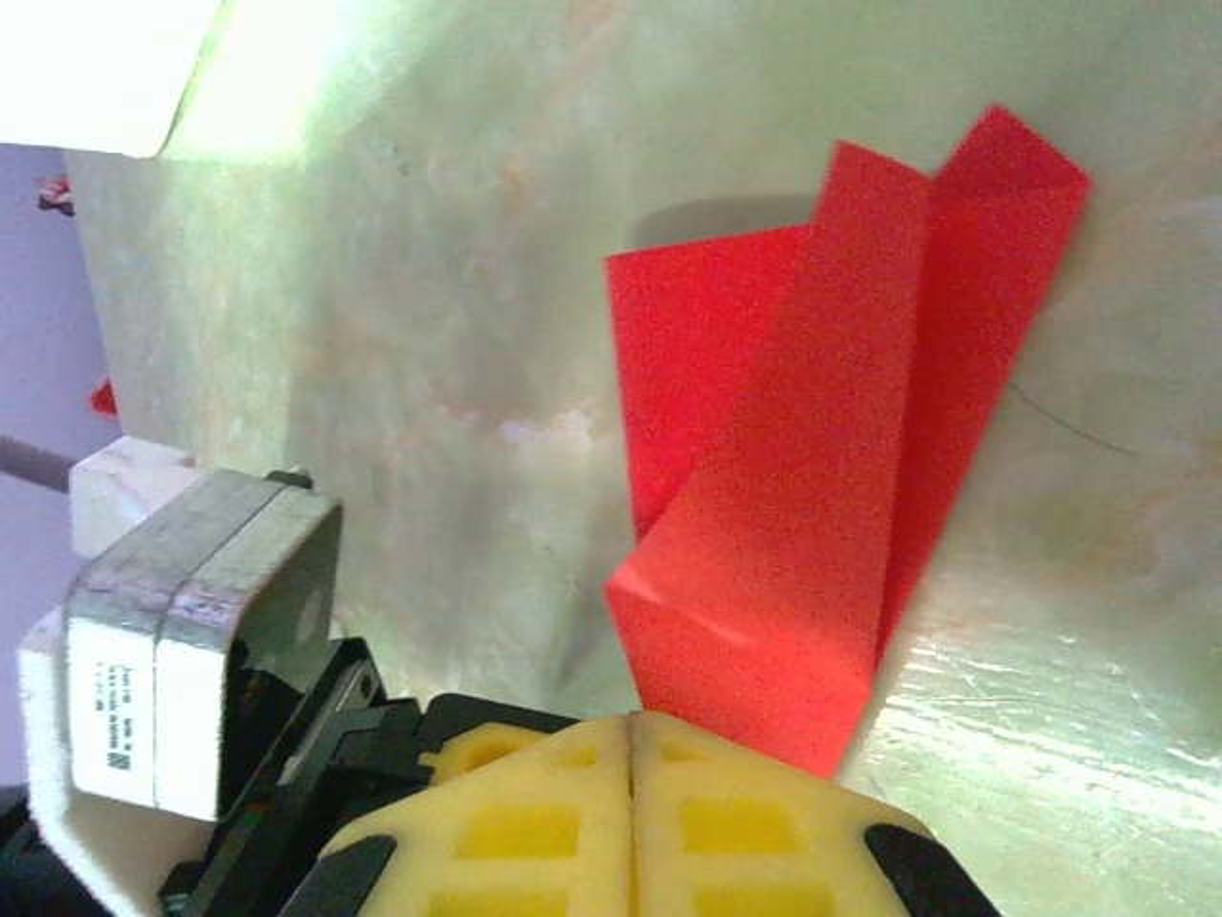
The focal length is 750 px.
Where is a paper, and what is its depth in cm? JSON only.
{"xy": [812, 371], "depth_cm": 11.5}
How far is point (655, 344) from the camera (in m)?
0.140
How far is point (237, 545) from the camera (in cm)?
11.4
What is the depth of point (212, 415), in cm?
38.3
